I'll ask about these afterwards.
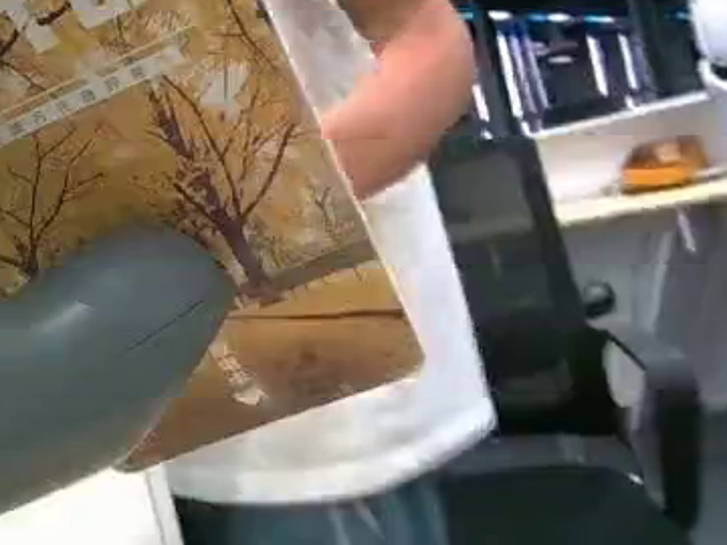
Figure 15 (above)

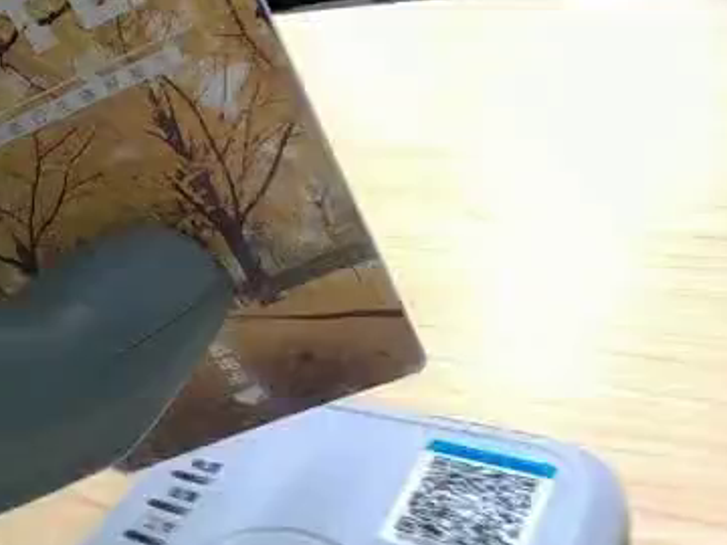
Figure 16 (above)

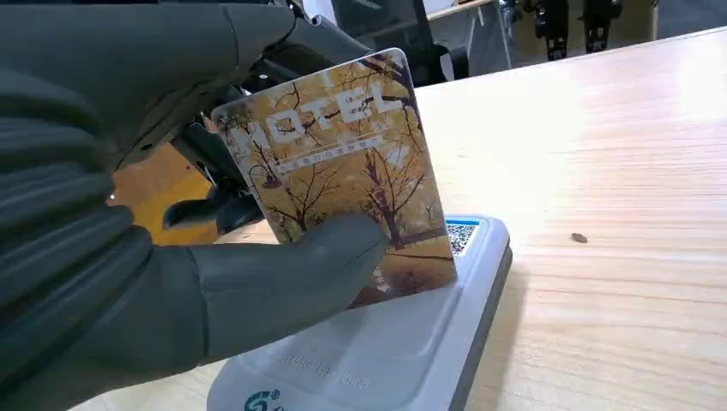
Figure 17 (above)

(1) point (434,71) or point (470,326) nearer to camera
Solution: point (470,326)
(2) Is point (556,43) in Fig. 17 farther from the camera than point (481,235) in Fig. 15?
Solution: yes
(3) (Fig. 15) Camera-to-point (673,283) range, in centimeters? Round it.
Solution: 278 cm
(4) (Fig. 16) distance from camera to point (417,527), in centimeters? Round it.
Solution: 15 cm
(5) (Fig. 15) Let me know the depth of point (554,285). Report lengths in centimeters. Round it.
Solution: 146 cm
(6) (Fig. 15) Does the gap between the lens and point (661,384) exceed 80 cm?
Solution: yes
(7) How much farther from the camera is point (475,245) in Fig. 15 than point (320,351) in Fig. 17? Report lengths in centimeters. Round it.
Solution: 137 cm
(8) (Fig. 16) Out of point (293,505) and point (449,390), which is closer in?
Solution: point (293,505)
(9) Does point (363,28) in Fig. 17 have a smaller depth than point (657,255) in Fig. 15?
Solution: yes
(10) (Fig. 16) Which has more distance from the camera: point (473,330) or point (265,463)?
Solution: point (473,330)
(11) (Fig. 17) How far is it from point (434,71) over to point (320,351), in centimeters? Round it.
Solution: 149 cm
